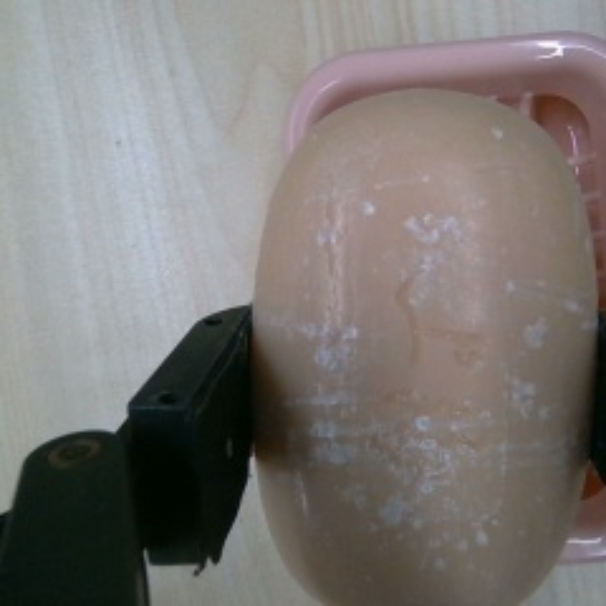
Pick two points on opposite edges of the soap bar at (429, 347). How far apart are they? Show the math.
True size ≈ 4.9 cm
Opposite edges: (256, 347), (594, 347)
Apparent size = 594 − 256 = 338 px
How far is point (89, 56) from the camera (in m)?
0.160
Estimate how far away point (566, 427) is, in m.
0.076
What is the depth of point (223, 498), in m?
0.073
